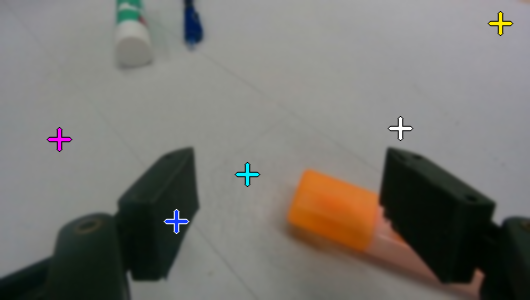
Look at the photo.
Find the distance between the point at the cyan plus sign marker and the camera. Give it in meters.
Roughly 0.153 meters.
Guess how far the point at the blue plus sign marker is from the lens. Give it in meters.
Roughly 0.078 meters.
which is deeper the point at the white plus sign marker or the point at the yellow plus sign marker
The point at the yellow plus sign marker.
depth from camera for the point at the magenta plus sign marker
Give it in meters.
Roughly 0.168 meters.
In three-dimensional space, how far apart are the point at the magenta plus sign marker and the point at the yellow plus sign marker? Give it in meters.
Roughly 0.385 meters.
